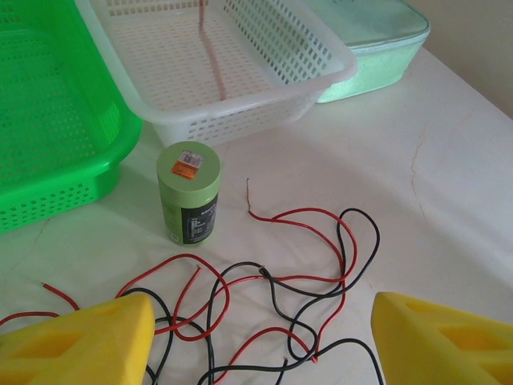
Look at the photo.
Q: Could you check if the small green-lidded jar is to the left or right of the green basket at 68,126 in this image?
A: right
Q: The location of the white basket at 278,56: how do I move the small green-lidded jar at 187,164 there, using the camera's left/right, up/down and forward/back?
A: 8.5 cm right, 17.7 cm up, 21.7 cm forward
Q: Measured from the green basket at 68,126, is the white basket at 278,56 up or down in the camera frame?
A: up
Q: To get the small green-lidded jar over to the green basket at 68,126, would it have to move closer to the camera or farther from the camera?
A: farther
